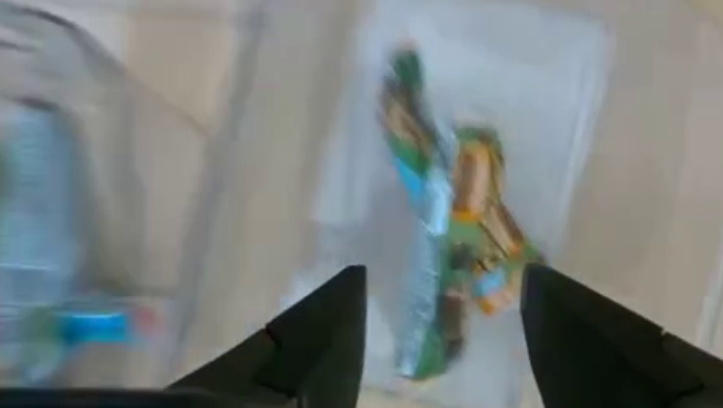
Prompt: distance the surface at 264,334 and the surface at 267,12
(in cm) Roughly is fine.
Response: As the crow flies, the surface at 264,334 to the surface at 267,12 is 20 cm.

Prompt: distance the surface at 12,187 and the surface at 516,201
(in cm) Roughly is fine.
Response: As the crow flies, the surface at 12,187 to the surface at 516,201 is 22 cm.

Prompt: distance the surface at 471,104 and the surface at 298,135
(in cm) Roughly is fine.
Response: As the crow flies, the surface at 471,104 to the surface at 298,135 is 8 cm.

Prompt: At what distance from the camera does the surface at 696,13 appear? (in cm) Roughly is fine.
Response: The surface at 696,13 appears at a camera distance of 24 cm.

